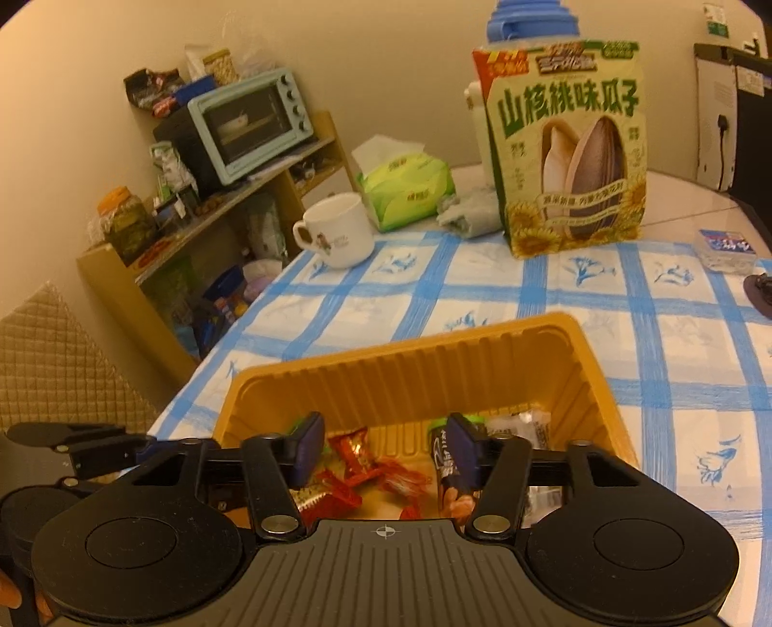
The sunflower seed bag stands 231 mm high.
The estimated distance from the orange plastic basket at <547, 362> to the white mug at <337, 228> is 315 mm.
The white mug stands 80 mm high.
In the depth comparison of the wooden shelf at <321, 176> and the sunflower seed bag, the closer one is the sunflower seed bag.
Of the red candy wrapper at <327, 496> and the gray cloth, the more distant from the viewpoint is the gray cloth.
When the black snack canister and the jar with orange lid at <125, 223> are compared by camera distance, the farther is the jar with orange lid.
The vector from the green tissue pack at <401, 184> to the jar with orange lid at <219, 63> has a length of 874 mm.
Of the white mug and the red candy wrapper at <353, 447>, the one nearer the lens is the red candy wrapper.
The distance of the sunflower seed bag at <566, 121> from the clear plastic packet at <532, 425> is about 294 mm.
